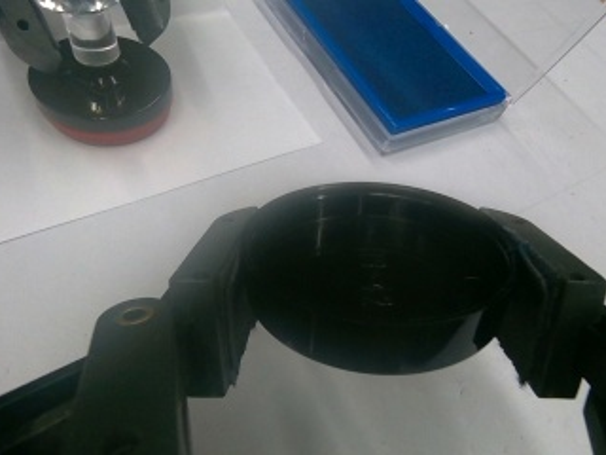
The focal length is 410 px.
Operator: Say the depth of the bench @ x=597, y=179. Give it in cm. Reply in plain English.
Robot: In camera coordinates, the bench @ x=597, y=179 has a depth of 22.1 centimetres.
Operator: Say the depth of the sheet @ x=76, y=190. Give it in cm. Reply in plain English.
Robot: In camera coordinates, the sheet @ x=76, y=190 has a depth of 16.3 centimetres.
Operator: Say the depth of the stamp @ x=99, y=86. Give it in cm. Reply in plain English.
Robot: In camera coordinates, the stamp @ x=99, y=86 has a depth of 16.1 centimetres.
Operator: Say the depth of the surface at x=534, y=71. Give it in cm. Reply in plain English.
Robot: In camera coordinates, the surface at x=534, y=71 has a depth of 27.0 centimetres.
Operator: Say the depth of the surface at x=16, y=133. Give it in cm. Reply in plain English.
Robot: In camera coordinates, the surface at x=16, y=133 has a depth of 17.2 centimetres.
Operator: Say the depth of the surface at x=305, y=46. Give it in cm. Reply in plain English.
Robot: In camera coordinates, the surface at x=305, y=46 has a depth of 22.7 centimetres.
